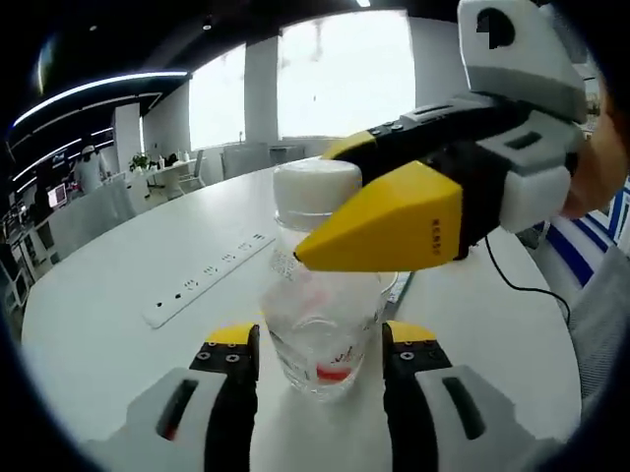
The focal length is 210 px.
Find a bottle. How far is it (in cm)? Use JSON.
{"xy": [320, 314], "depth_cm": 8.0}
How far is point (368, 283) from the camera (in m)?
0.085
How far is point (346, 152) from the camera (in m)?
0.095
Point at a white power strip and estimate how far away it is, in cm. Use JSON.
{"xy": [164, 309], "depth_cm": 20.9}
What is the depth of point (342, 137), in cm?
228.9
